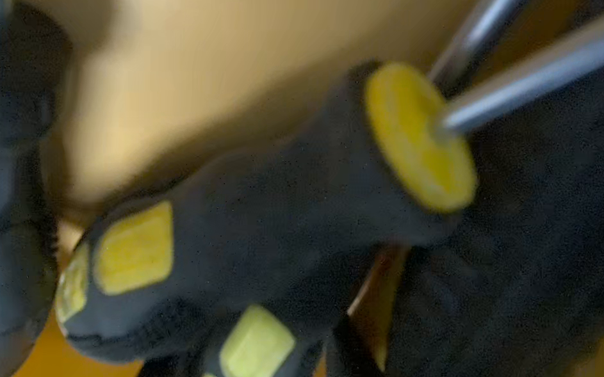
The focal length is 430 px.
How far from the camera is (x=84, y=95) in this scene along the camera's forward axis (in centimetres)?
7.2

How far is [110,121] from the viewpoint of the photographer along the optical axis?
2.99 inches

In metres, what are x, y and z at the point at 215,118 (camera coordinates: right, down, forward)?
(-0.016, -0.012, 0.076)

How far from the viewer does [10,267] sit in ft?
0.244

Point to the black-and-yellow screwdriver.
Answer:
[252, 222]

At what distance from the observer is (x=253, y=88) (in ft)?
0.238

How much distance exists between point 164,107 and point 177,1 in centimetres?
2.0

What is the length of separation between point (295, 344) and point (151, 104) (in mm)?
46

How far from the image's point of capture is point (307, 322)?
0.247 feet

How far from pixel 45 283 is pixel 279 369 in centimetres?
4.7

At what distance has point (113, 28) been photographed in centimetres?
6.2

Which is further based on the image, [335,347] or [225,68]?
[335,347]

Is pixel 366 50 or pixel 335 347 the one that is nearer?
pixel 366 50

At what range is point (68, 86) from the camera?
0.229ft

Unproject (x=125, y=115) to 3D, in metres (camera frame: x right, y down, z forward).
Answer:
(-0.033, -0.013, 0.075)

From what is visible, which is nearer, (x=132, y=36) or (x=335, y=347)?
(x=132, y=36)

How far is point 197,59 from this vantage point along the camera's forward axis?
6.7 centimetres
